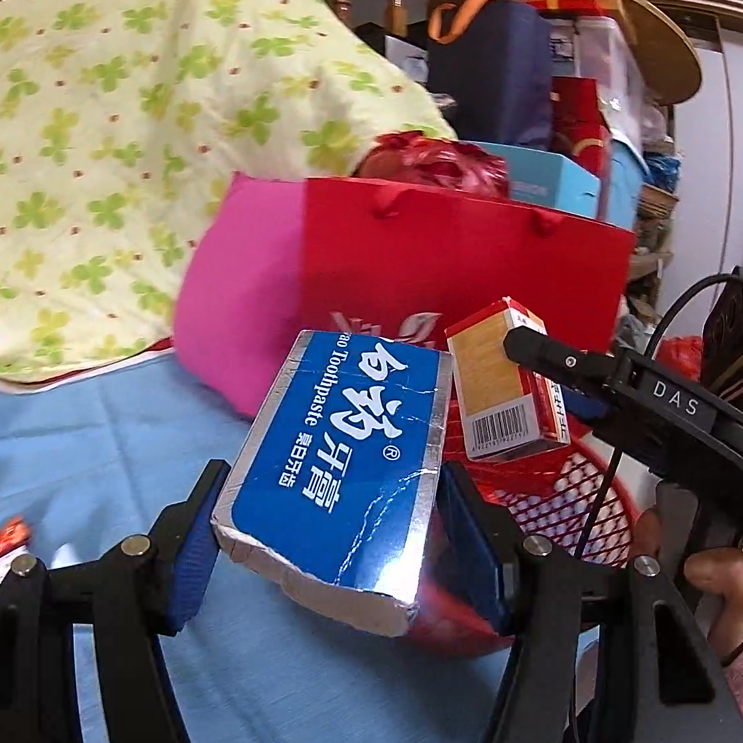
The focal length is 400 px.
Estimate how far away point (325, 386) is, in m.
0.13
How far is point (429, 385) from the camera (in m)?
0.13
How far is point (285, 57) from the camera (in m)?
0.59
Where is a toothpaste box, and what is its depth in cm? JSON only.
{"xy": [339, 459], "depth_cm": 10.8}
